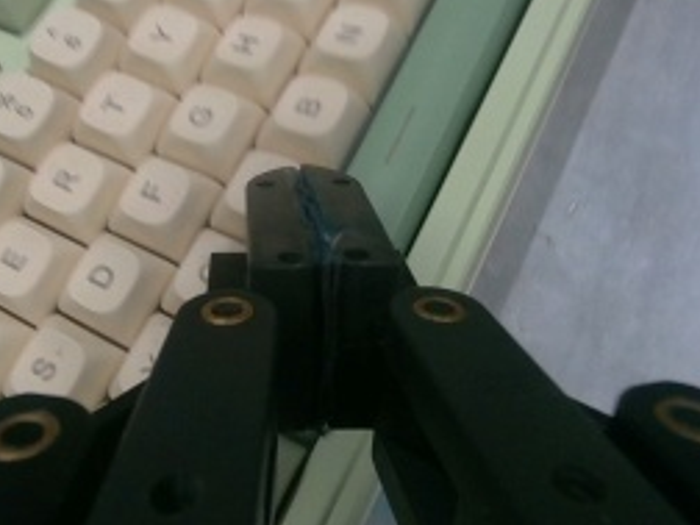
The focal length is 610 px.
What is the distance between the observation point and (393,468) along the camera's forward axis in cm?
8.2

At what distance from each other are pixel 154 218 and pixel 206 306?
41 millimetres

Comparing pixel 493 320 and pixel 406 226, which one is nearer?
pixel 493 320

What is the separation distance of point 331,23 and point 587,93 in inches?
2.49

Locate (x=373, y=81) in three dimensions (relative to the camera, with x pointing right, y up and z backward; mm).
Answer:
(4, 36, -121)

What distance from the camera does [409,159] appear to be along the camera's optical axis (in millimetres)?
114

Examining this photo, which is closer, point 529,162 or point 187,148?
point 187,148

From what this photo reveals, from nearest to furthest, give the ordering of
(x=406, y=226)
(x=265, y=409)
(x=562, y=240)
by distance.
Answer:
(x=265, y=409) → (x=406, y=226) → (x=562, y=240)

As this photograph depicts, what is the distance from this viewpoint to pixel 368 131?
120 millimetres

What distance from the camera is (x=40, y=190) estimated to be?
0.370 ft

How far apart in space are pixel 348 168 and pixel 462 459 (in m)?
0.07

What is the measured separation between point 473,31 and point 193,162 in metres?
0.06

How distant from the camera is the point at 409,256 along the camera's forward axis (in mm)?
113

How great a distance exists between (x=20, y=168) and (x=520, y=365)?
4.07 inches

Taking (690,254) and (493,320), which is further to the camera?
(690,254)

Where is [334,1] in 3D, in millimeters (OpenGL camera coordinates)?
(-4, 57, -132)

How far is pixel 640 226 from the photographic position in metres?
0.14

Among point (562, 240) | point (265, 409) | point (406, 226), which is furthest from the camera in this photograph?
point (562, 240)

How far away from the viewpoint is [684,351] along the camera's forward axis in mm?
125

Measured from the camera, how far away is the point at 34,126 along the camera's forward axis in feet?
0.38

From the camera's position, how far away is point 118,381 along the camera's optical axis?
0.10m

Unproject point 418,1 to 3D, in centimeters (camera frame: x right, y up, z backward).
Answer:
(1.4, 5.4, -12.8)

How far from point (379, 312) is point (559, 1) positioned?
0.09m
